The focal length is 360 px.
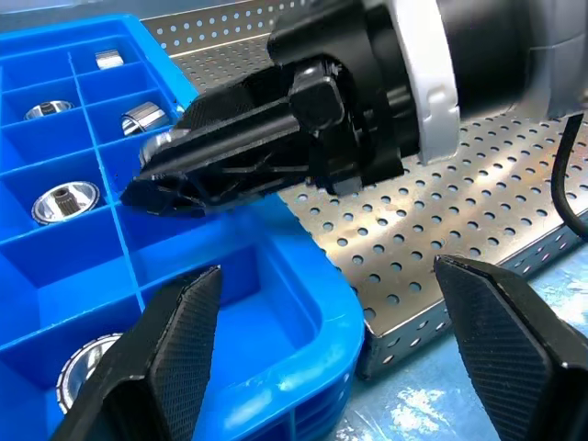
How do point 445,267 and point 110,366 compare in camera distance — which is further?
point 445,267

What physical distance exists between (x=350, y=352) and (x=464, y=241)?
0.176m

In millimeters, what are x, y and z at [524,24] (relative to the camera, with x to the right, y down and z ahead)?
(63, -54, 97)

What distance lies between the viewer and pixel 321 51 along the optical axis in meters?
0.104

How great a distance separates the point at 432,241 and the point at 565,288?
93mm

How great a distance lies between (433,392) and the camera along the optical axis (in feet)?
0.613

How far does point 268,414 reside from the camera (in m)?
0.092

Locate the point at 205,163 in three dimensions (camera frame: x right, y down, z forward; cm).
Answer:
(-2.8, -1.9, 11.4)

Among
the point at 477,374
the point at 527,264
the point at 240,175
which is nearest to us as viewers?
the point at 477,374

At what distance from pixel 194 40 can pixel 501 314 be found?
491 mm

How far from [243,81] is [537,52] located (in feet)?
0.308

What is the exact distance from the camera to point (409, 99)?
0.352ft

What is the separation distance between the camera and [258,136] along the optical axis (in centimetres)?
12.3

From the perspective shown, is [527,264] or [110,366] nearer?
[110,366]

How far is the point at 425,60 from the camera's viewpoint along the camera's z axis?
96mm

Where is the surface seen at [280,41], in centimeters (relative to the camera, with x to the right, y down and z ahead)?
(-0.4, -5.2, 10.4)

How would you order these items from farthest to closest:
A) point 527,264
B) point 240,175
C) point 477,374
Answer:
point 527,264 > point 240,175 > point 477,374

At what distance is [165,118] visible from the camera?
0.654ft

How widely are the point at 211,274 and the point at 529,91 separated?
109 mm

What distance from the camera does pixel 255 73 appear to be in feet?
0.431

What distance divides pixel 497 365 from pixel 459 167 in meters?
0.256

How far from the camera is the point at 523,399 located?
0.218ft

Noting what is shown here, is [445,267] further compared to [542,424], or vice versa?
[445,267]
